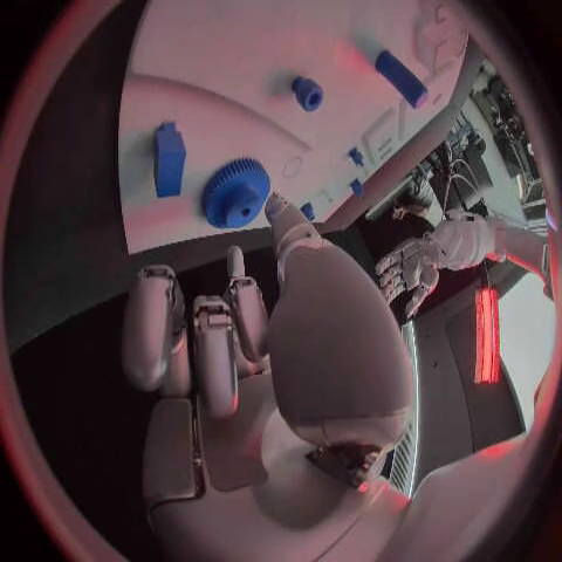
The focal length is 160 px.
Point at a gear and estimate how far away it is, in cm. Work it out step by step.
Location: (238, 193)
Edges: (208, 222), (262, 167)
Span in pixels = √((262 − 208)² + (222 − 167)²) = 77 px
Physical span ≈ 5.7 cm
Distance from the camera = focal length × physical span / span in pixels = 160 × 5.7 / 77 = 11.8 cm
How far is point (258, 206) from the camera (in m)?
0.133
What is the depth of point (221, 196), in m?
0.109
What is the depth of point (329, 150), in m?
0.152
